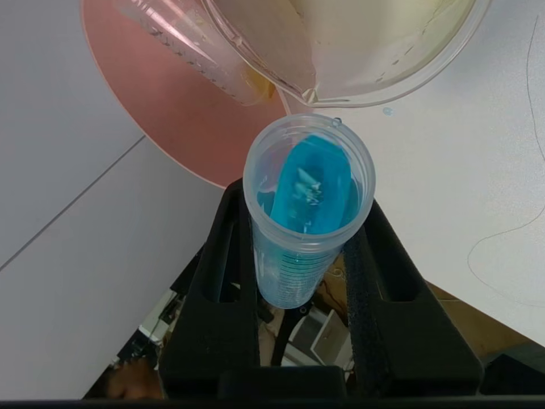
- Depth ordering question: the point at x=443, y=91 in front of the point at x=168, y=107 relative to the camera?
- yes
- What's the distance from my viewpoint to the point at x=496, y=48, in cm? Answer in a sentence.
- In this image, the depth of the point at x=496, y=48 is roughly 17.5 cm.
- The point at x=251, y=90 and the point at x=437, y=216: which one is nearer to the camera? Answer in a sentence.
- For the point at x=251, y=90 versus the point at x=437, y=216, closer to the camera is the point at x=251, y=90.
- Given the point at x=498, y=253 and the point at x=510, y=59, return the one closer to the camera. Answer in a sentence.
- Between the point at x=498, y=253 and the point at x=510, y=59, the one that comes first in depth is the point at x=510, y=59.
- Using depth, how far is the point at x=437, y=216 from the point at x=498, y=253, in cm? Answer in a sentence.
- The 3D distance between the point at x=437, y=216 and the point at x=498, y=253 comes to 5.1 cm.
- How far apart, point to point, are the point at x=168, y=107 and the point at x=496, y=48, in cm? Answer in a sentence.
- The Euclidean distance from the point at x=168, y=107 to the point at x=496, y=48 measures 20.7 cm.
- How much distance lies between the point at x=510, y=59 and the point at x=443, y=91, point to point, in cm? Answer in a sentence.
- The distance from the point at x=510, y=59 to the point at x=443, y=91 is 3.5 cm.
